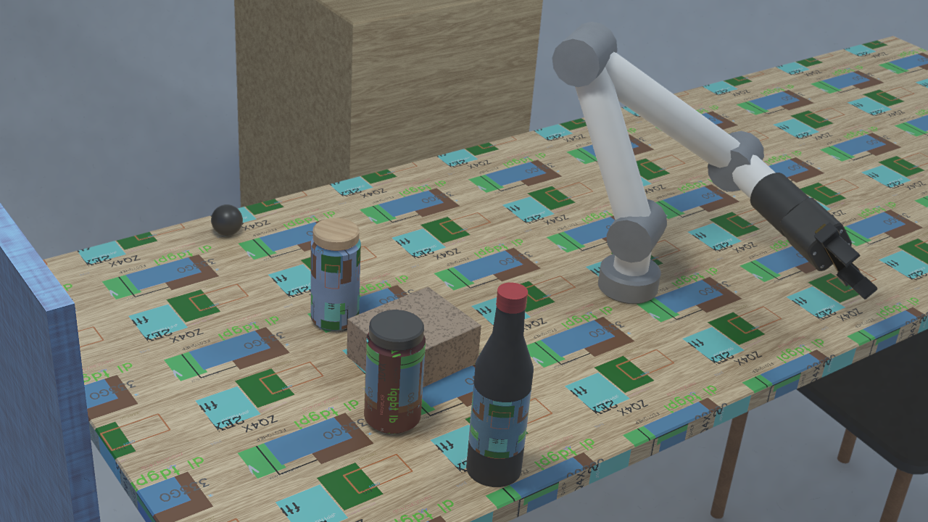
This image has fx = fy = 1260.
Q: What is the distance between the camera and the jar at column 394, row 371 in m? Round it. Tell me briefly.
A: 1.3 metres, roughly.
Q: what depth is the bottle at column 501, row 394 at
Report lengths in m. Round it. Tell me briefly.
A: Looks like 1.3 metres.
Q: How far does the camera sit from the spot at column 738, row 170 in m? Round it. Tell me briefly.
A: Approximately 1.7 metres.
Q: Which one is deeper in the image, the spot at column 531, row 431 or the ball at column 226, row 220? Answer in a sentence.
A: It would be the ball at column 226, row 220.
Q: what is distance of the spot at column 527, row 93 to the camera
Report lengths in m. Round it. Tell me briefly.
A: About 3.0 metres from the camera.
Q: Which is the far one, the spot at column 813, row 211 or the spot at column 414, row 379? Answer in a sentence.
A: The spot at column 813, row 211 is further.
